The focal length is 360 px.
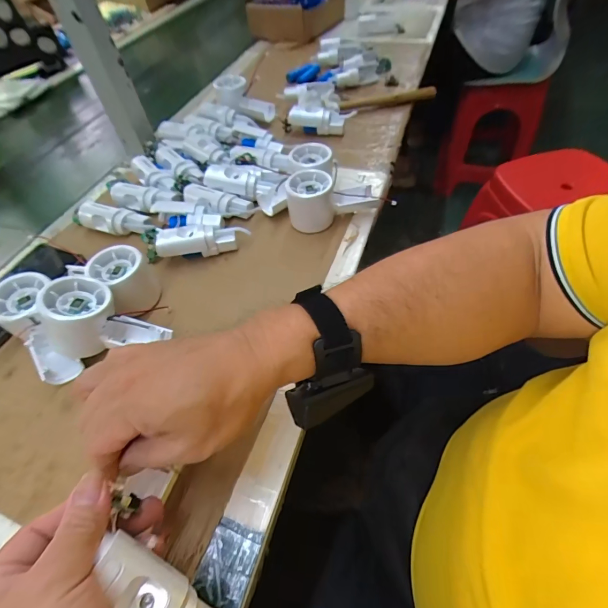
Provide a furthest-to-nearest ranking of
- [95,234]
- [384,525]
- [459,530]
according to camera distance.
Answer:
1. [95,234]
2. [384,525]
3. [459,530]

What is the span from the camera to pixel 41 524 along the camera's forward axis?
213mm

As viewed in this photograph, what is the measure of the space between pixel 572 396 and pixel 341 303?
0.169 m

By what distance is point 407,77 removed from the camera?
71.6 cm

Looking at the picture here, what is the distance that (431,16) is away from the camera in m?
0.951

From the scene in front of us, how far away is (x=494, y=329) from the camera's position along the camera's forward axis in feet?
0.870

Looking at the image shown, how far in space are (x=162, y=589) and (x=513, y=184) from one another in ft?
3.316

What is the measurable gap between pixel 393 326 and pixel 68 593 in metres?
0.224

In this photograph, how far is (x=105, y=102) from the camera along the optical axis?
21.79 inches

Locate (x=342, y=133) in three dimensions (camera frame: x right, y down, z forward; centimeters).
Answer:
(6.4, -28.5, 59.5)

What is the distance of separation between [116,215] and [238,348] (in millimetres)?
342

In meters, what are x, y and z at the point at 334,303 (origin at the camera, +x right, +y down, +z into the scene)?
(0.022, 0.000, 0.258)

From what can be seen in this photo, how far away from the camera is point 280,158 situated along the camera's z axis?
526 mm

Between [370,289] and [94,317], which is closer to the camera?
[370,289]

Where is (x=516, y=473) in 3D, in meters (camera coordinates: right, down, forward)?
(0.147, 0.118, 0.247)

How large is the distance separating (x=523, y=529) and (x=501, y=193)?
0.874 metres

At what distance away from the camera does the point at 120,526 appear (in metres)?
0.222

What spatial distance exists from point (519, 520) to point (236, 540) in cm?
19.5

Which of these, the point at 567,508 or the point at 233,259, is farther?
the point at 233,259

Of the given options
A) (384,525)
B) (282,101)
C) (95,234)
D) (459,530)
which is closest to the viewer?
(459,530)

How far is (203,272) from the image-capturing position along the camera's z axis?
16.89 inches

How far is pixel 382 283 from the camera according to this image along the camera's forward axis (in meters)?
0.255

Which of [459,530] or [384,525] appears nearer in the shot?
[459,530]
